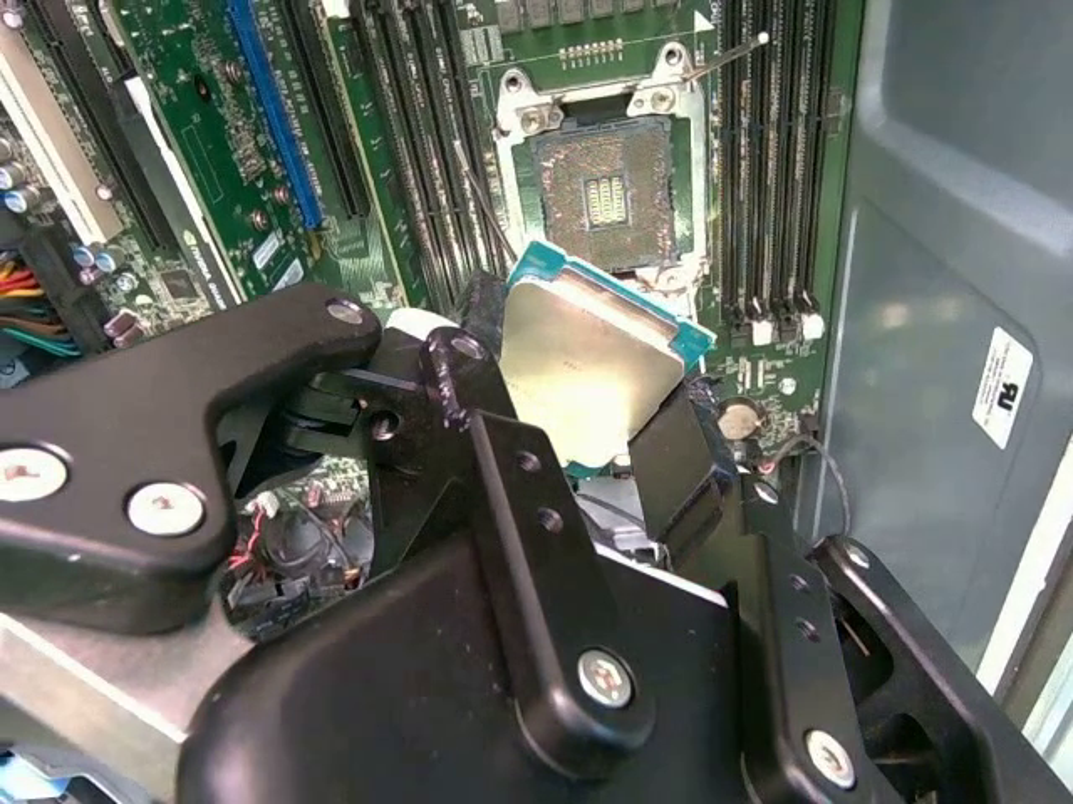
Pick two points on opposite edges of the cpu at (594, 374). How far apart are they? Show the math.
Actual size ≈ 3.8 cm
Edge pixels: (504, 321), (656, 410)
Size in the image = √((656 - 504)² + (410 - 321)²) = 176 px
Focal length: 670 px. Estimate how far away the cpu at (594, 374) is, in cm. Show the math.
Distance from the camera = focal length × actual size / size in the image = 670 × 3.8 / 176 = 14.5 cm
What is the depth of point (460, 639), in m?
0.066
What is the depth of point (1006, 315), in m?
0.168
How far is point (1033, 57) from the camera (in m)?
0.153
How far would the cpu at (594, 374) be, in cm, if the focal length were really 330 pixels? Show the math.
Distance from the camera = focal length × actual size / size in the image = 330 × 3.8 / 176 = 7.1 cm
